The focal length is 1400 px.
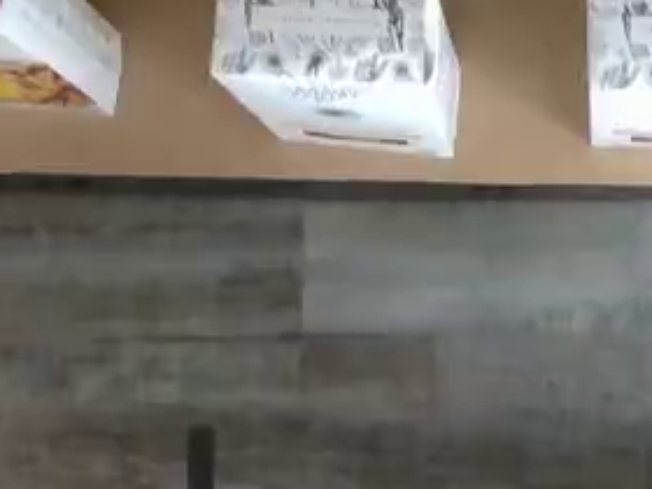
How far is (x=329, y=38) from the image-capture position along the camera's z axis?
786 mm

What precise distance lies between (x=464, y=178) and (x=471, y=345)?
13.0cm

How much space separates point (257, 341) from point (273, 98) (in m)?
0.25

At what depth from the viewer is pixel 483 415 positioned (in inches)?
39.28

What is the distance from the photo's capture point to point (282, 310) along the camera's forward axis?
1036 millimetres

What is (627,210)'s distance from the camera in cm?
99.8

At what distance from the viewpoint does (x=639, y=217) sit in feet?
3.27

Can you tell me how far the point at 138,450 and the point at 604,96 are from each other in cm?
46.0

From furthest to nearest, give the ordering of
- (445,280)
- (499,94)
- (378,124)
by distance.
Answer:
(445,280) → (499,94) → (378,124)

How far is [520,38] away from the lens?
0.96 m

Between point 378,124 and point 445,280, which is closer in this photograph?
point 378,124

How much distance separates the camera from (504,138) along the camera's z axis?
0.95 metres

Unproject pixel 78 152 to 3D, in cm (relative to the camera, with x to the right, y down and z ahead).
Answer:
(-17.3, -6.4, 100.8)

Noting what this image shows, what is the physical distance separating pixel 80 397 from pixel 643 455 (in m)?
0.41

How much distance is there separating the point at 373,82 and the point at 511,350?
29.5 cm

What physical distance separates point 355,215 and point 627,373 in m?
0.23

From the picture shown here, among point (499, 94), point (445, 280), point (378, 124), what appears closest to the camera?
point (378, 124)

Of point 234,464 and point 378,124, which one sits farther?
point 234,464

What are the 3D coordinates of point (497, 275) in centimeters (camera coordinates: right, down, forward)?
(12.4, 2.3, 100.9)

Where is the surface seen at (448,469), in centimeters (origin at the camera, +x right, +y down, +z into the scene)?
(8.7, 16.1, 99.8)

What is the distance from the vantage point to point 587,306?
994 mm

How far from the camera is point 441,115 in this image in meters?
0.87

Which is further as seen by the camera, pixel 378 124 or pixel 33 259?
pixel 33 259
